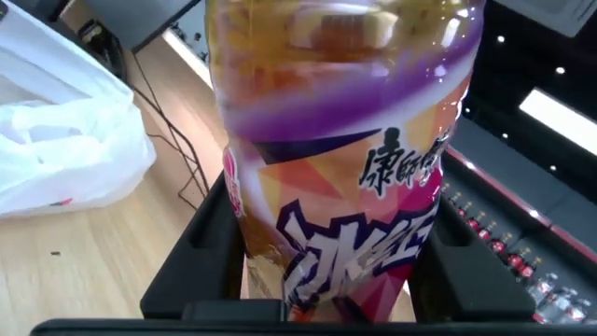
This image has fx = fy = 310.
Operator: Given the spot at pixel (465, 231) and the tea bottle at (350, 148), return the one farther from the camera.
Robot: The spot at pixel (465, 231)
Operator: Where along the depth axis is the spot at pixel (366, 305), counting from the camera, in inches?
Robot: About 3.4 inches
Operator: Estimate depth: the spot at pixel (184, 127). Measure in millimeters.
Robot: About 665 millimeters
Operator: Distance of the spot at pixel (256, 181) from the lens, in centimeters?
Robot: About 7.0 centimeters
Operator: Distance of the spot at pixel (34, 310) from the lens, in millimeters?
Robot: About 205 millimeters
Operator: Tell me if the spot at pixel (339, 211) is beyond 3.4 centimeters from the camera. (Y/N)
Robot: Y
